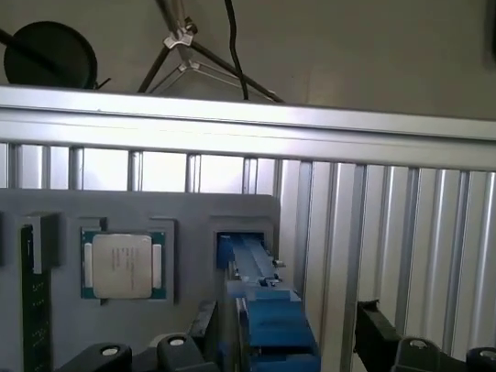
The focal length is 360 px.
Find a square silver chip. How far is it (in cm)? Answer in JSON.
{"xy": [121, 255], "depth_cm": 23.4}
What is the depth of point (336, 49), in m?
1.06
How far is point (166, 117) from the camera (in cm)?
25.3
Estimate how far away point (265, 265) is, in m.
0.18
